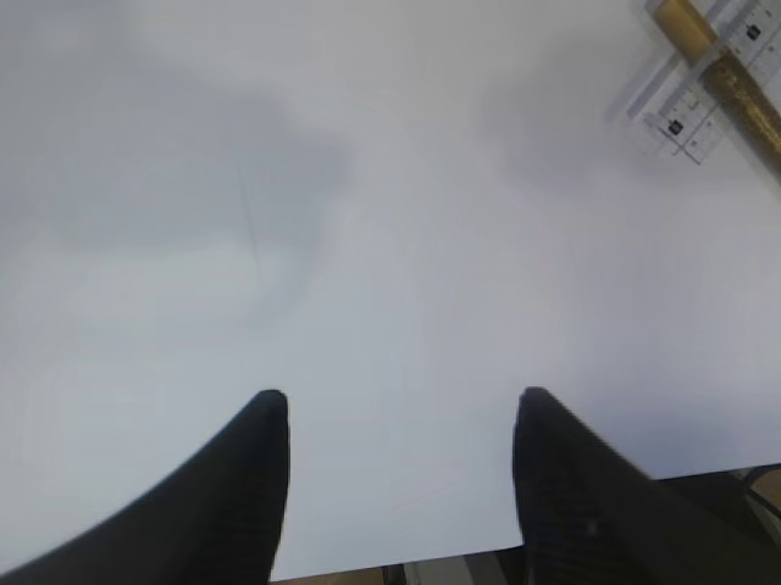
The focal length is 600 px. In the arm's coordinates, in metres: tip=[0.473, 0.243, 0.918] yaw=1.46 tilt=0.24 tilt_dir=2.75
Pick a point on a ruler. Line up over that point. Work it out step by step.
Ruler: pixel (679, 121)
Spot straight below the gripper: (374, 296)
Gap right in the image ≈ 0.130 m
Gap up in the image ≈ 0.078 m
Image right, in the arm's axes = (cos(yaw), sin(yaw)) = (cos(1.46), sin(1.46)) = (0.111, 0.994)
Image up, in the arm's axes = (-sin(yaw), cos(yaw)) = (-0.994, 0.111)
Move = gap right * image right + gap up * image up = 0.130 * (0.111, 0.994) + 0.078 * (-0.994, 0.111) = (-0.063, 0.138) m
New position = tip + move = (0.473, 0.243) + (-0.063, 0.138) = (0.410, 0.381) m
Distance to move = sqrt((-0.063)^2 + 0.138^2) = 0.152 m
Lined up before the move (within 0.02 m)? 0.152 >= 0.02, so no
